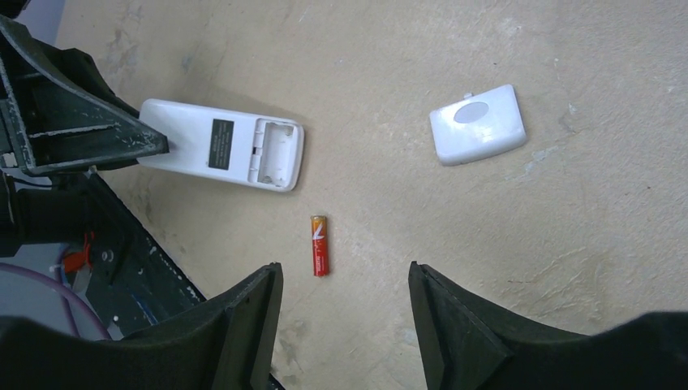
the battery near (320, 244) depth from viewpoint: 9.8 in
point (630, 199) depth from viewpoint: 6.6 in
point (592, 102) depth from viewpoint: 6.9 in
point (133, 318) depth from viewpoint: 14.7 in
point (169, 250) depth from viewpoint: 14.1 in
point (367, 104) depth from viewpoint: 9.6 in
